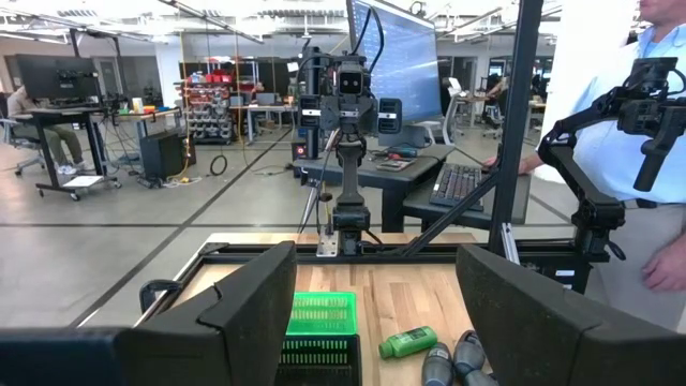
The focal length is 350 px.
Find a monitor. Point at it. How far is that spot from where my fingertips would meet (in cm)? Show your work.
Where the fingertips would meet: at (378, 256), depth: about 11.0 cm
Monitor: at (54, 74), depth: about 339.7 cm
Forward = object depth - fingertip depth = 339.7 - 11.0 = 328.7 cm
Right of the fingertips: about -289.8 cm
Down from the fingertips: about -122.3 cm
Total distance = sqrt(forward^2 + right^2 + down^2) = sqrt(328.7^2 + (-289.8)^2 + (-122.3)^2) = 455.0 cm
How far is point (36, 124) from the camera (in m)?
3.335
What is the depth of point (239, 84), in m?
4.847
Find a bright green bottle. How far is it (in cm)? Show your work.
Location: (408, 342)
Edge pixels: (380, 352), (435, 333)
Apparent size = sqrt((435 - 380)^2 + (352 - 333)^2) = 58 px
Real size: about 9.5 cm
Depth = focal length * real size / apparent size = 350 * 9.5 / 58 = 57.3 cm
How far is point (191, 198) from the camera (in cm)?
343.7
